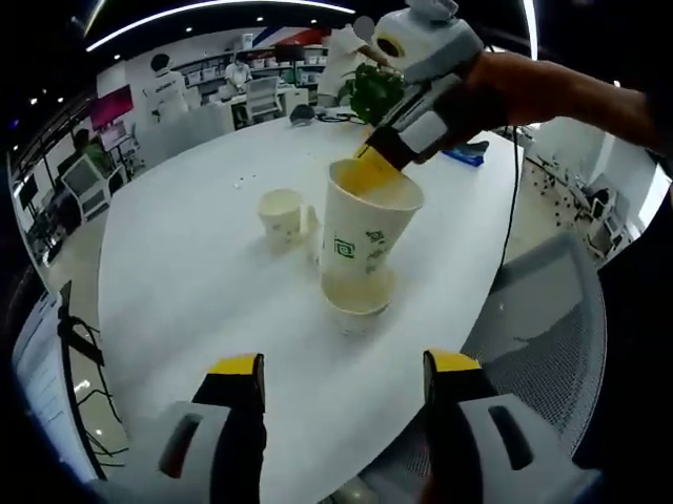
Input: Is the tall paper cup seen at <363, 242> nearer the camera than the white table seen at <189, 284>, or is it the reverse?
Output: the tall paper cup
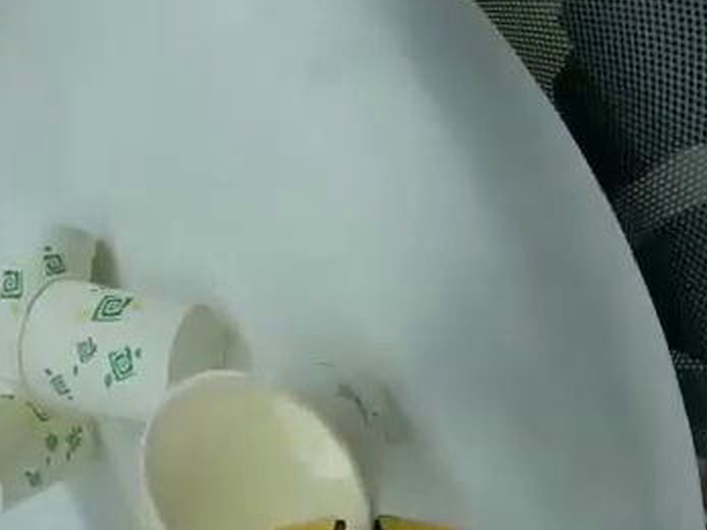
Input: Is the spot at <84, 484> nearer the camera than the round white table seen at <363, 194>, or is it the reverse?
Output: the round white table seen at <363, 194>
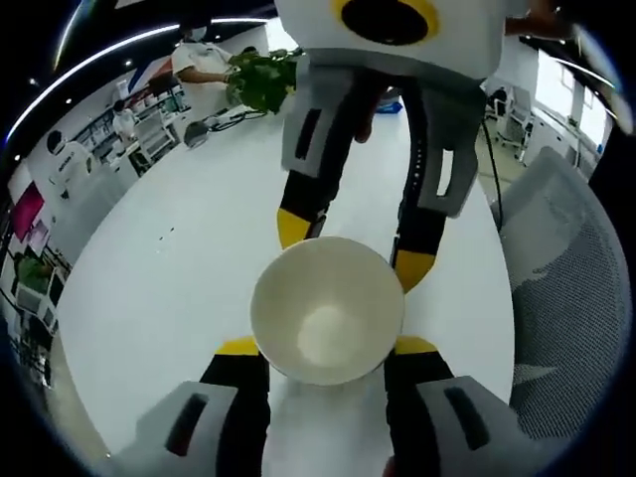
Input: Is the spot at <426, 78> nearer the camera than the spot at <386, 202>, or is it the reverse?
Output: the spot at <426, 78>
